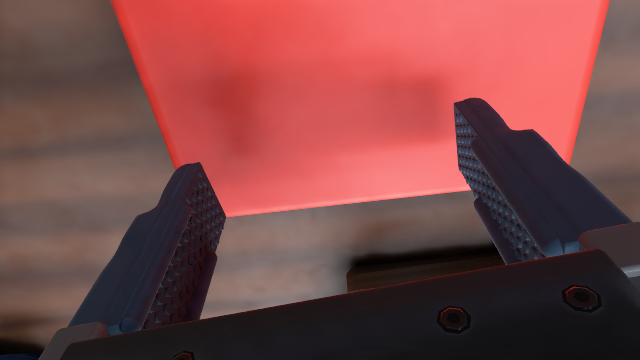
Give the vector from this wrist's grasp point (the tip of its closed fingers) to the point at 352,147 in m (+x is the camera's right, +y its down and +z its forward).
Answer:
(0.010, -0.008, 0.018)

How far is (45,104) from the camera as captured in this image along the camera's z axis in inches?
8.51

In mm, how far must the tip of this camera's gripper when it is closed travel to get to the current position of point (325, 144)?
20

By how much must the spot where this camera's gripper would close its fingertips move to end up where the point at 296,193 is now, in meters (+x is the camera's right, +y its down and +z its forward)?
(-0.015, 0.012, 0.031)

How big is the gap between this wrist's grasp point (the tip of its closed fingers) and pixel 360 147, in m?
0.024

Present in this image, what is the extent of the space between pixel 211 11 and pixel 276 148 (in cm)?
5.9

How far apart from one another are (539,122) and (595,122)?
0.290 ft

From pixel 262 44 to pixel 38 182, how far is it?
0.186 meters

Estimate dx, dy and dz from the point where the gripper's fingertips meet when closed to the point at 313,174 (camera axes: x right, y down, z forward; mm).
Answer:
(-7, 4, 26)

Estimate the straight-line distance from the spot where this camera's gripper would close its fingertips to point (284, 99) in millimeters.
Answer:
32

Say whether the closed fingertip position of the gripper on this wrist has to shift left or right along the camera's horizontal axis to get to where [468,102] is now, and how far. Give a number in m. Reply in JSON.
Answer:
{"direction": "right", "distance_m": 0.047}

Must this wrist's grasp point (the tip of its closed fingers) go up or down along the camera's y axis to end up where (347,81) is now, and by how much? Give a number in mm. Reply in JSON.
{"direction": "up", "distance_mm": 32}

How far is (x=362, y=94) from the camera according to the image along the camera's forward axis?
6.25 inches

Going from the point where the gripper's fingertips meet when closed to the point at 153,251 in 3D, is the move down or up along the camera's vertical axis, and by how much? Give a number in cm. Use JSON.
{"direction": "down", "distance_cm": 2.6}

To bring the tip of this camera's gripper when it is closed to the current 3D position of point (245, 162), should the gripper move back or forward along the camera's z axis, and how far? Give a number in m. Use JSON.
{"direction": "forward", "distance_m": 0.022}

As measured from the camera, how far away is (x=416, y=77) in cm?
15.5

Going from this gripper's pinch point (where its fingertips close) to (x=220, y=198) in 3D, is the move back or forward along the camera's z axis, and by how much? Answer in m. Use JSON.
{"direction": "forward", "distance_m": 0.032}

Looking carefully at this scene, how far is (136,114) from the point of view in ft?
0.722

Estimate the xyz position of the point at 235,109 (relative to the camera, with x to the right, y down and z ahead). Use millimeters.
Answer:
(-34, -29, 162)

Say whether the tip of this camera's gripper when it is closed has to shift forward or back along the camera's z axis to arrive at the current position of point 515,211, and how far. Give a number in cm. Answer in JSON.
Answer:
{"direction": "back", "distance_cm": 6.2}
